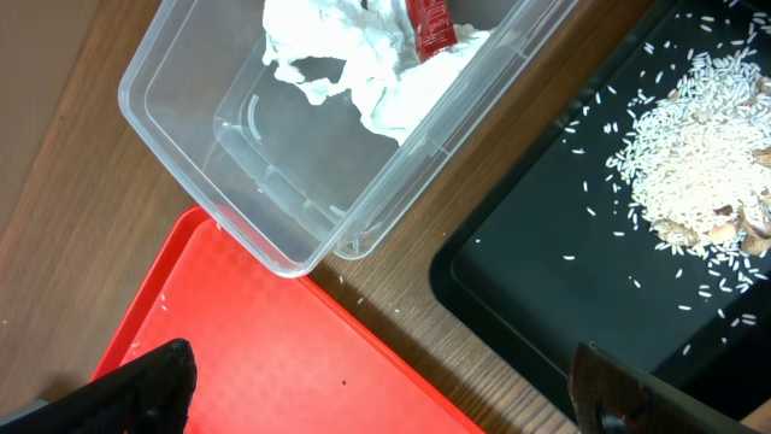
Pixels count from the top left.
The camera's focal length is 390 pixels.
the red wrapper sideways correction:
0.04 m right.
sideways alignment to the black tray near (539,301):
0.11 m right.
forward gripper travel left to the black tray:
0.16 m.
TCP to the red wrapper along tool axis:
0.21 m.
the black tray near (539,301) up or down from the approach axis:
Down.
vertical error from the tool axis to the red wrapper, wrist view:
0.07 m up.
